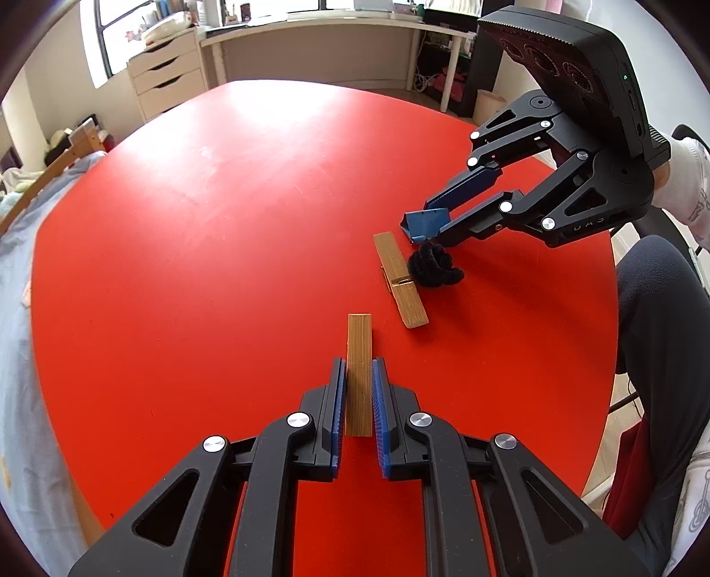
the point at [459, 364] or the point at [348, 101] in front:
point at [459, 364]
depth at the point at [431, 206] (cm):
17
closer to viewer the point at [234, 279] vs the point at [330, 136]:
point at [234, 279]
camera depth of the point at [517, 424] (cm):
11
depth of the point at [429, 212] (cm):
16
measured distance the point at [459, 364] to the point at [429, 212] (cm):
10
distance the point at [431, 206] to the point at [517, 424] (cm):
15
